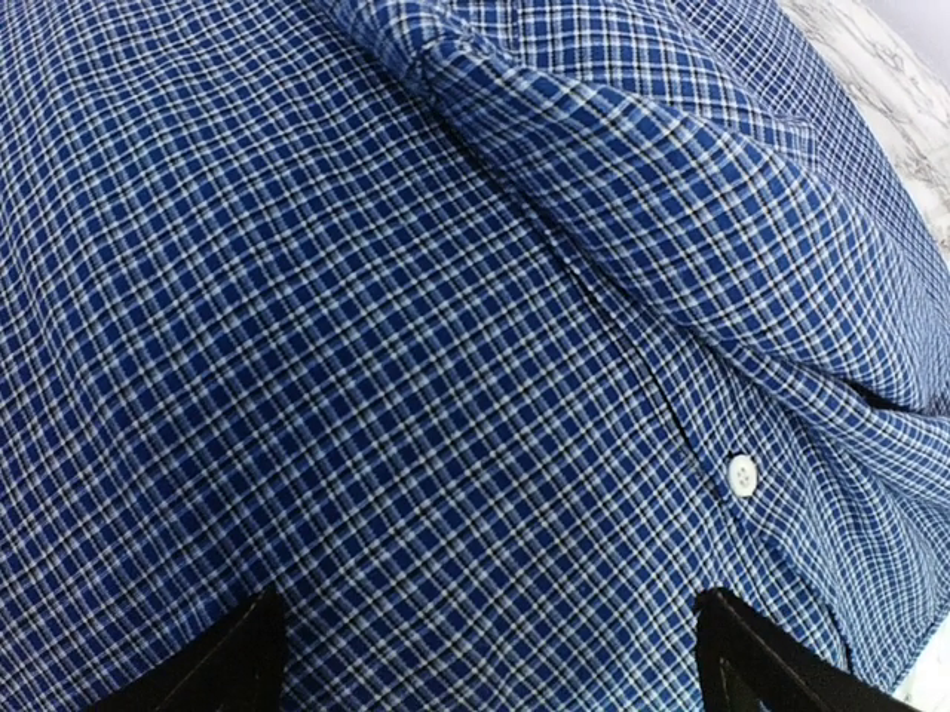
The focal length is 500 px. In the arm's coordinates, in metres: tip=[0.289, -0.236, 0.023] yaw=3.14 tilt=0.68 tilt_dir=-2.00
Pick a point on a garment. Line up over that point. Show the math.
Garment: pixel (410, 310)
Spot straight below the gripper: (470, 608)
Error right in the image ≈ -0.013 m
Error up in the image ≈ 0.069 m
Image right, in the arm's axes = (cos(yaw), sin(yaw)) = (cos(3.14), sin(3.14)) = (-1.000, 0.002)
Image up, in the arm's axes = (-sin(yaw), cos(yaw)) = (-0.002, -1.000)
Move = error right × image right + error up × image up = -0.013 × (-1.000, 0.002) + 0.069 × (-0.002, -1.000) = (0.013, -0.069) m
New position = tip + move = (0.289, -0.236) + (0.013, -0.069) = (0.302, -0.305) m
Length of the move = √(0.013² + (-0.069)²) = 0.070 m
Lined up to begin with (within 0.02 m)? 0.070 ≥ 0.02, so no
